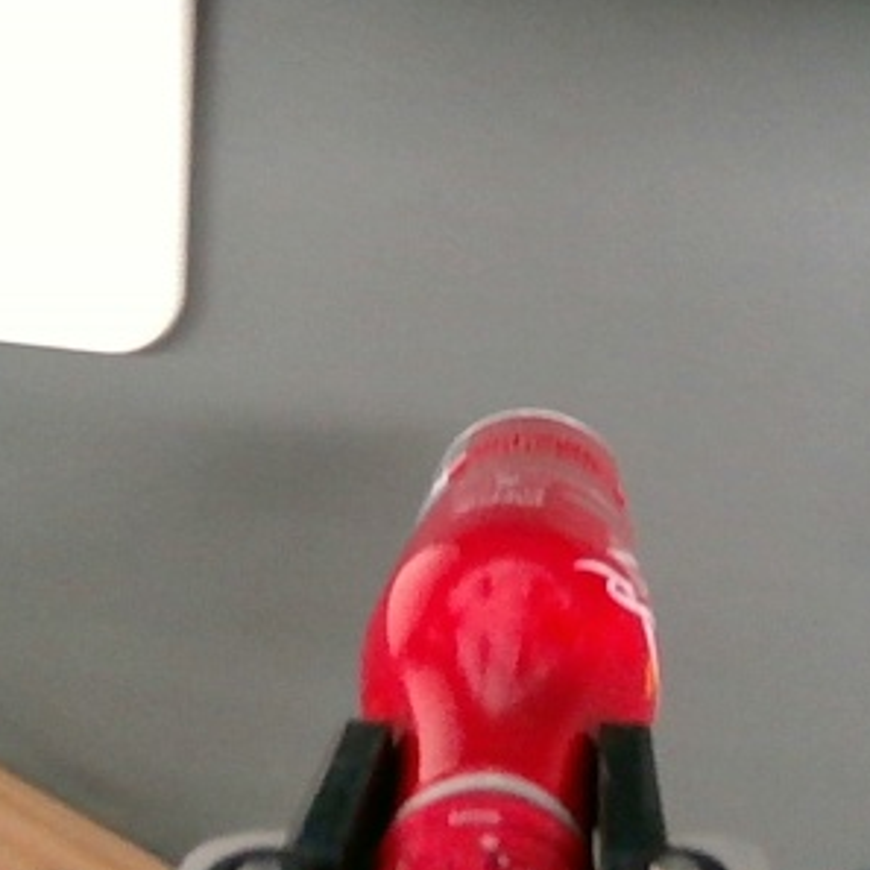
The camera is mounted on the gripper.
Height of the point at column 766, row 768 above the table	0.0 cm
